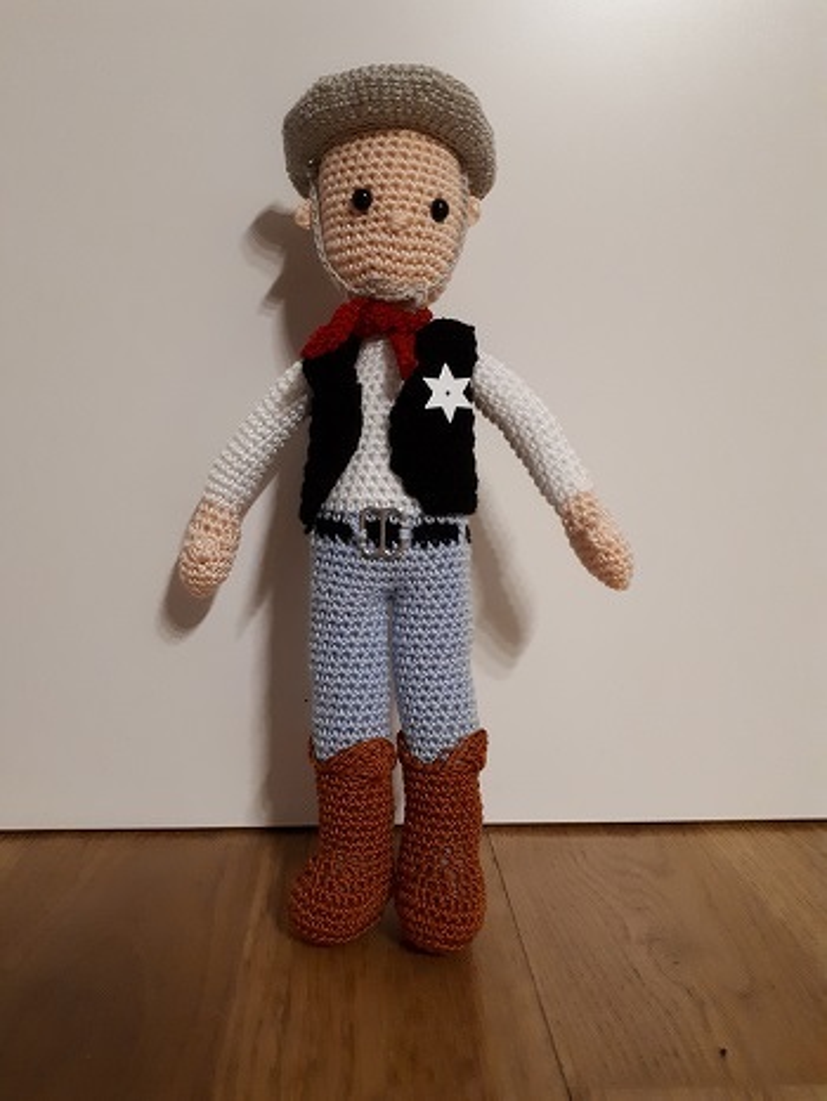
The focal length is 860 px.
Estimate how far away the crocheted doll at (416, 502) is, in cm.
33.4
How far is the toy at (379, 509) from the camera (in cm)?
33.4
